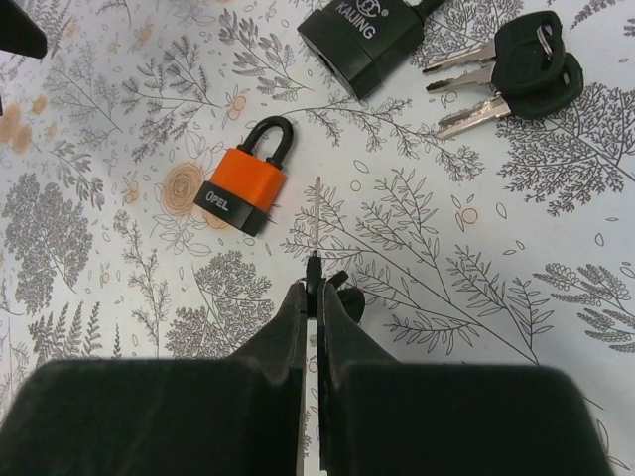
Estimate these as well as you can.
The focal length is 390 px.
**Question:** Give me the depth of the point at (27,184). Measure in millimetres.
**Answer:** About 367 millimetres.

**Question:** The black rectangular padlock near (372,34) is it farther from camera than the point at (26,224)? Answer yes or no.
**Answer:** No.

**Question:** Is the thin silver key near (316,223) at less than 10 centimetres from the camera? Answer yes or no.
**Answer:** No.

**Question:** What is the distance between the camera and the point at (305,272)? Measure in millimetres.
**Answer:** About 220 millimetres.

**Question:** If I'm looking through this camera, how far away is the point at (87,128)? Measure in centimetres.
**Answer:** About 34.0 centimetres.

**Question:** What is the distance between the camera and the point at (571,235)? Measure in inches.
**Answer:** About 6.5 inches.

